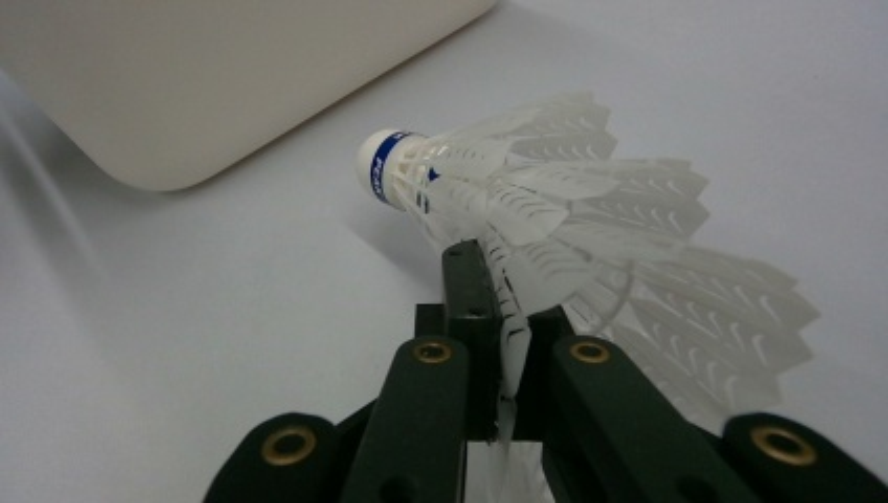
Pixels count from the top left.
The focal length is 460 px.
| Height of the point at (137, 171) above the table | 0.8 in |
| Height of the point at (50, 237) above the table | 0.0 in |
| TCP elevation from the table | 1.6 in |
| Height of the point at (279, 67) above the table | 1.4 in |
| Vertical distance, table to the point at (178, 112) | 1.5 in |
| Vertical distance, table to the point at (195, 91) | 1.7 in |
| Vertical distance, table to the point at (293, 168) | 0.0 in |
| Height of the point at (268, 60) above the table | 1.6 in |
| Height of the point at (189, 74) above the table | 2.0 in |
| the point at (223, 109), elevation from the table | 1.3 in |
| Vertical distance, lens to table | 5.2 in |
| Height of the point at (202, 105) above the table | 1.5 in |
